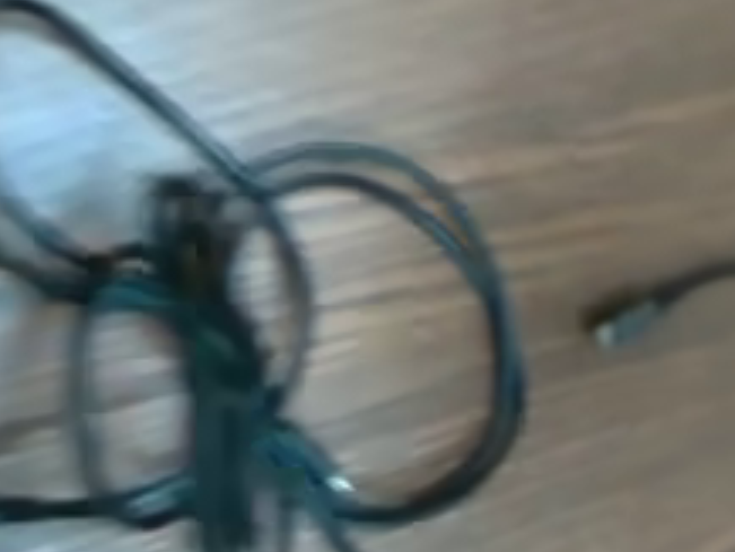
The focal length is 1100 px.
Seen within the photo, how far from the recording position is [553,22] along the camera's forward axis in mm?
377

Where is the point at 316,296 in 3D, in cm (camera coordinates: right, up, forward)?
(-1.5, -0.6, 34.8)

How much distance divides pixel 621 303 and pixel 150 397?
0.169m

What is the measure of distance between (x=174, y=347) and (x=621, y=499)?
173 mm

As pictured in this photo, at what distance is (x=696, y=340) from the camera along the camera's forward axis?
410 millimetres

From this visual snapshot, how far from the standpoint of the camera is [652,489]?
0.404 metres

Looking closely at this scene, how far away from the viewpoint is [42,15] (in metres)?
0.310

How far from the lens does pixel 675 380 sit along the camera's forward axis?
15.99 inches

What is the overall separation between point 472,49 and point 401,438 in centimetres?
13.1

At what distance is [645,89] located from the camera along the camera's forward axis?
0.394 m

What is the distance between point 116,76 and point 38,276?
61mm

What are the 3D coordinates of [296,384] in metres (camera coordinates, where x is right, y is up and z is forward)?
(-0.022, -0.033, 0.347)

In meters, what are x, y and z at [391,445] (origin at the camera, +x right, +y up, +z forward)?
(0.008, -0.053, 0.361)

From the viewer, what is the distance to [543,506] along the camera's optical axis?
38.6cm

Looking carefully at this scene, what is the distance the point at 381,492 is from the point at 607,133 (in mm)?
147

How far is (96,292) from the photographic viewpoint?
0.321 m

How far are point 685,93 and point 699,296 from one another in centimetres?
7.6

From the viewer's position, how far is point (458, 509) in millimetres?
372
